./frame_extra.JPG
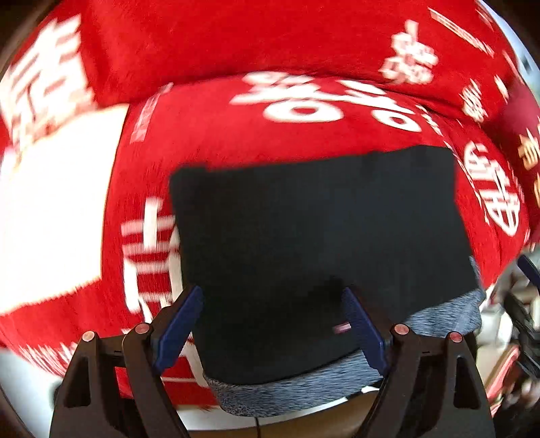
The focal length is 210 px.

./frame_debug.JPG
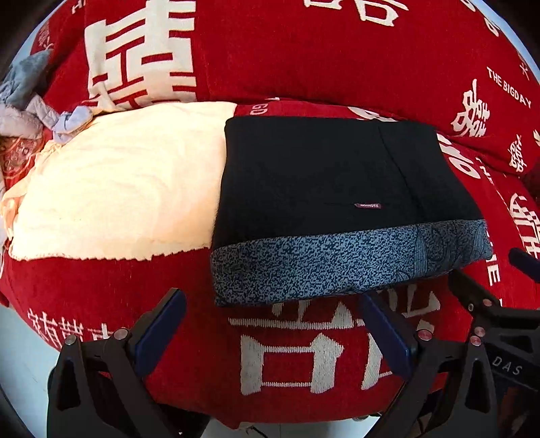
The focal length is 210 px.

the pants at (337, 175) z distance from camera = 16 centimeters
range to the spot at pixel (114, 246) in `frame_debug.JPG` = 19 centimeters
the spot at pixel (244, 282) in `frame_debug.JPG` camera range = 12 centimeters
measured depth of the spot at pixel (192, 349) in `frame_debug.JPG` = 15 centimeters
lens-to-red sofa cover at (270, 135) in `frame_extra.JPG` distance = 25 centimeters
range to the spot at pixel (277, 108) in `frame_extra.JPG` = 28 centimeters
